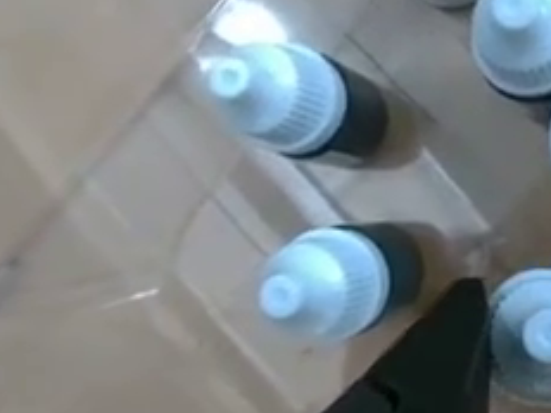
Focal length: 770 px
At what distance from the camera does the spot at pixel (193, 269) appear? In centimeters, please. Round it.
Relative to the camera, the spot at pixel (193, 269) sits at a depth of 17 centimeters.
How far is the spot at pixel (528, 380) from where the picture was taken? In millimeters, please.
Seen from the camera, the spot at pixel (528, 380) lies at a depth of 93 millimeters.
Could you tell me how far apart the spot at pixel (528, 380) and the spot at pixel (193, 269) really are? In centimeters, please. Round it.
The spot at pixel (528, 380) and the spot at pixel (193, 269) sit about 9 centimeters from each other.
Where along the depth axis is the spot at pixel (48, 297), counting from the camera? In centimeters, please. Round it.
The depth of the spot at pixel (48, 297) is 19 centimeters.
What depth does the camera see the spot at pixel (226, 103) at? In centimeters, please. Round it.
Along the camera's viewing axis, the spot at pixel (226, 103) is 12 centimeters out.
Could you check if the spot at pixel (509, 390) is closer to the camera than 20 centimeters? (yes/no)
yes
